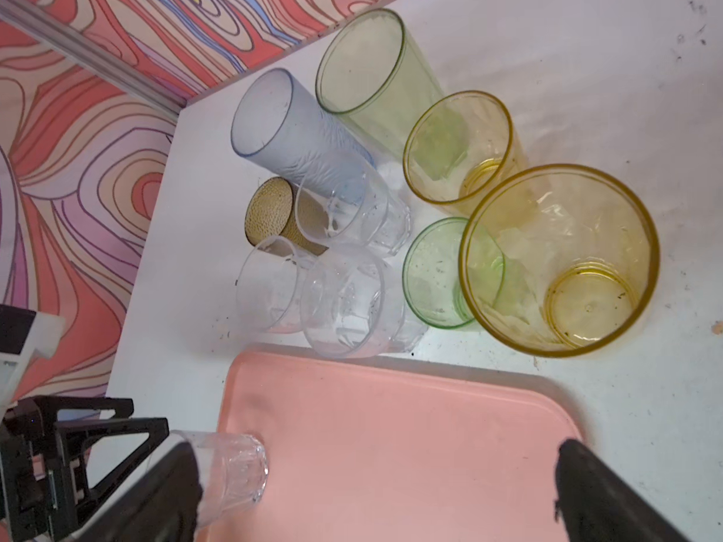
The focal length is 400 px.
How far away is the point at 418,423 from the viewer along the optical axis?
0.340 m

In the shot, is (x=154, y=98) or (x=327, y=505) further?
(x=154, y=98)

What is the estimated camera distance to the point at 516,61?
360 millimetres

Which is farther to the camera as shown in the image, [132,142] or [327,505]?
[132,142]

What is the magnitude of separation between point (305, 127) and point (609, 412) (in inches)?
11.86

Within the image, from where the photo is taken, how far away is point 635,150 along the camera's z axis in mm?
285

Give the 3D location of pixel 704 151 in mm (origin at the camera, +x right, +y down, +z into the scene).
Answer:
(235, -77, 260)

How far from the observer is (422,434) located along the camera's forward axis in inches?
13.19

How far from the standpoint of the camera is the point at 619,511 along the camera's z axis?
2.87 inches

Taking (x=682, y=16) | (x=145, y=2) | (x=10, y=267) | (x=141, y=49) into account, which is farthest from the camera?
(x=141, y=49)

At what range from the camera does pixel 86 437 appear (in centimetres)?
29.4

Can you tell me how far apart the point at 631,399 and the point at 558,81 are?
0.803ft

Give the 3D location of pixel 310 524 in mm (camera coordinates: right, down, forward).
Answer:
(-46, 215, 383)

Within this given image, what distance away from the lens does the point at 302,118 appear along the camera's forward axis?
0.327m

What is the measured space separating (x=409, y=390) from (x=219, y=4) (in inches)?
23.28

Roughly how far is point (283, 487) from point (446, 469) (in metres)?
0.179

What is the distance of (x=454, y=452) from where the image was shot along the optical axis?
317 millimetres

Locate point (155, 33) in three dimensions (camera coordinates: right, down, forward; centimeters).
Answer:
(-35.3, -38.3, 65.8)

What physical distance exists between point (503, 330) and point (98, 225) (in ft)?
2.559

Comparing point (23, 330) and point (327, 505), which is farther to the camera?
point (327, 505)

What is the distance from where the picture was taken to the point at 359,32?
0.297m

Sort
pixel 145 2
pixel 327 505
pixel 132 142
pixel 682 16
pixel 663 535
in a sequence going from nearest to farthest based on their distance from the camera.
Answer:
pixel 663 535 < pixel 682 16 < pixel 327 505 < pixel 145 2 < pixel 132 142

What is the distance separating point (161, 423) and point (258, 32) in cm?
55.8
